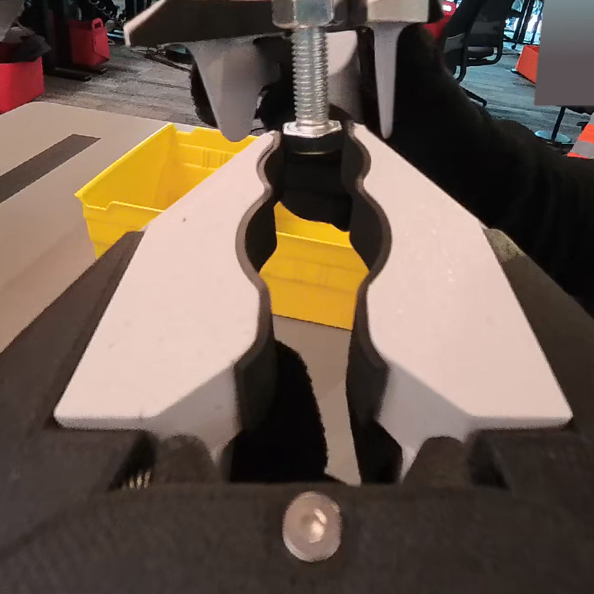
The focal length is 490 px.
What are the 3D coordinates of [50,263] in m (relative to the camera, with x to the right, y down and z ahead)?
(-0.257, -0.043, 0.534)

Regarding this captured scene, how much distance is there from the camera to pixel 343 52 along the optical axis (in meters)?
0.211

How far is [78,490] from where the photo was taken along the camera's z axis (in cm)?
6.3

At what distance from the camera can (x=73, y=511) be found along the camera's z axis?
0.058 metres

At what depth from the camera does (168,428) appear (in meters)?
0.069

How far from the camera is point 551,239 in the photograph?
351mm

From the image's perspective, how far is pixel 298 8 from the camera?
0.361 feet

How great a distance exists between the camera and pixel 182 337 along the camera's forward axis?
0.254 ft

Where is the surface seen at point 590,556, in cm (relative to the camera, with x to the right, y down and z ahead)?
(2.8, 2.3, 5.3)

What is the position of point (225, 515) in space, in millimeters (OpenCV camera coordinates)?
(-7, 21, 57)

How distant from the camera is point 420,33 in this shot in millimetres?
207

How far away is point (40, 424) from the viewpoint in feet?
0.226
